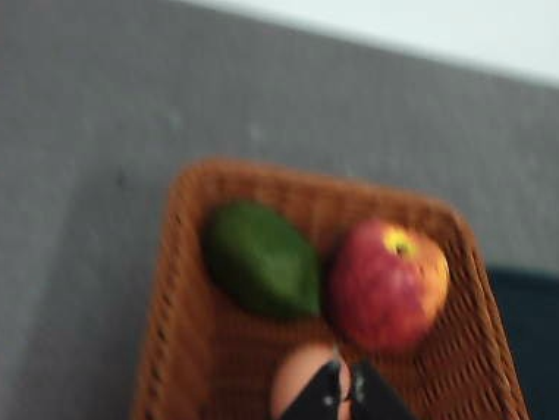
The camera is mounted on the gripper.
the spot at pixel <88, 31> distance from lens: 60.1 cm.
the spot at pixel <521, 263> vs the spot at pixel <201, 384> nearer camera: The spot at pixel <201, 384>.
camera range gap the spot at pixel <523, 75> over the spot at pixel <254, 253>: 37.5 cm.
